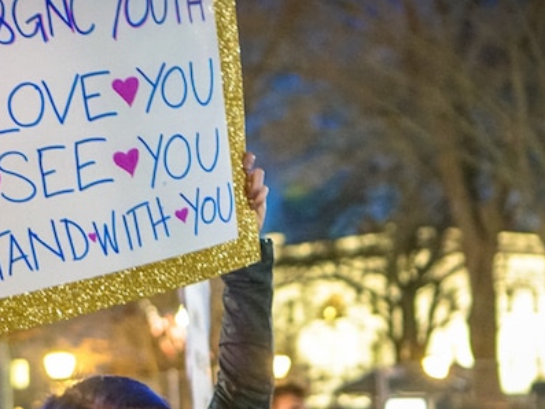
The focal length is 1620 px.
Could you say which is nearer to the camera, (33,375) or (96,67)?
(96,67)

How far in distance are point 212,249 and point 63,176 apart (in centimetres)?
37

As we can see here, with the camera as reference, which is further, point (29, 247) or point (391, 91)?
point (391, 91)

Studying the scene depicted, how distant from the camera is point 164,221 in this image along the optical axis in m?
3.31

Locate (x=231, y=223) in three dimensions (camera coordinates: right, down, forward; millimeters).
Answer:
(-87, 39, 3432)

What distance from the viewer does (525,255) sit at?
171 feet

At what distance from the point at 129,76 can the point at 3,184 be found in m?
0.37

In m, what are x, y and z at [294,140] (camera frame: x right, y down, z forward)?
(0.32, -0.93, 23.59)

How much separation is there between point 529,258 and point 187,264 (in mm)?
51448

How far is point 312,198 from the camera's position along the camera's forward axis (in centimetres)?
3919

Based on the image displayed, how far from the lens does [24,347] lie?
4620 cm

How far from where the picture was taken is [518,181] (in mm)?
22173

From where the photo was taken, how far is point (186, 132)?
3.36 m

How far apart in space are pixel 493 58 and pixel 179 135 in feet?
62.5

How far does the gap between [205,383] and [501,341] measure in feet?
166

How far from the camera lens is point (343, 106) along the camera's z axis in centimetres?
2367

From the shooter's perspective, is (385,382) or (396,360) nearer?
(385,382)

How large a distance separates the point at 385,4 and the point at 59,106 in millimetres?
18747

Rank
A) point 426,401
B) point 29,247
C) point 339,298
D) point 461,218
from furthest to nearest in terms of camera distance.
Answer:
point 339,298, point 461,218, point 426,401, point 29,247

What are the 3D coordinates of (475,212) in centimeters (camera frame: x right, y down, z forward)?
(316, 12, 2548)

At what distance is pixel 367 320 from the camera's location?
195ft

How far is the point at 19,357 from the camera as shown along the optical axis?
150ft

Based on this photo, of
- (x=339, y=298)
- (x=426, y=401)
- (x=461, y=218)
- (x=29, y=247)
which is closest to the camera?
(x=29, y=247)
